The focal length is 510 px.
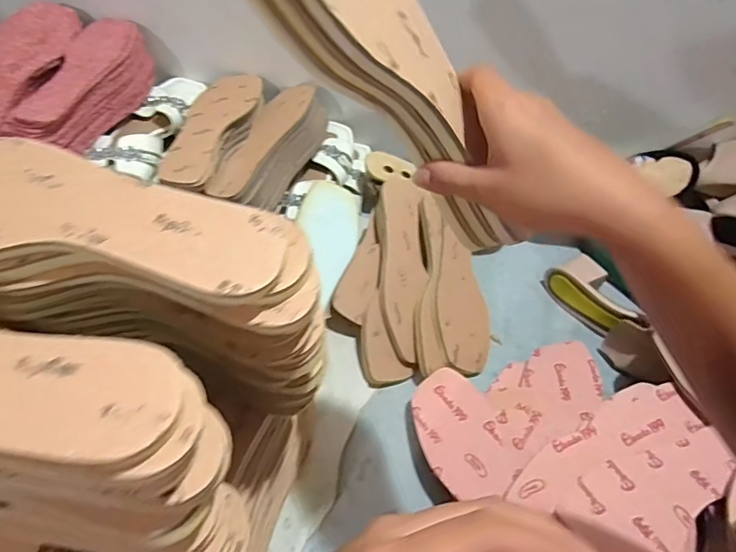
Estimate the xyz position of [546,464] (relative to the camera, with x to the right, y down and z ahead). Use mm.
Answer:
(168, 177, 513)

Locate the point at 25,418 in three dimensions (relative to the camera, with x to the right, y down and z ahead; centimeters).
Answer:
(-13.5, 5.6, 19.8)

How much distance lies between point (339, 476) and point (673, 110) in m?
0.646

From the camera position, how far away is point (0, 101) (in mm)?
603

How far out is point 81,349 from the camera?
0.217m

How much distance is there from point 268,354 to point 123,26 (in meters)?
0.663

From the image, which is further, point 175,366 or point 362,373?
point 362,373

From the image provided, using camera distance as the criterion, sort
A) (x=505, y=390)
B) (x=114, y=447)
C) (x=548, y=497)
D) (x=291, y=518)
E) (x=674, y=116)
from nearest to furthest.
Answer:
(x=114, y=447), (x=548, y=497), (x=291, y=518), (x=505, y=390), (x=674, y=116)

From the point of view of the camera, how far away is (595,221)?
0.243m

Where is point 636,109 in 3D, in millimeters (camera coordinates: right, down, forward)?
(375, -235, 712)

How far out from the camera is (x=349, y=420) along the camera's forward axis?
0.599 metres

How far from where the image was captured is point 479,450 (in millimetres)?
553

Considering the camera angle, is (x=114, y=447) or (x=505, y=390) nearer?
(x=114, y=447)

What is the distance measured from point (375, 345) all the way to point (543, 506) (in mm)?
239

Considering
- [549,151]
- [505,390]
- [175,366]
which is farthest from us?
[505,390]

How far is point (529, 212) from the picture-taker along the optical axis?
261 millimetres

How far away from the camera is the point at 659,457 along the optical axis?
19.97 inches

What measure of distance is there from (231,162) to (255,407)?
37.4cm

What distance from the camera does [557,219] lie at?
25.6 cm

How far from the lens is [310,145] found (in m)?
0.725

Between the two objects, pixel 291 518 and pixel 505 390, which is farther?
pixel 505 390

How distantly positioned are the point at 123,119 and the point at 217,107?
144mm

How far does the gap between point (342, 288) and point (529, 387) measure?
250 mm
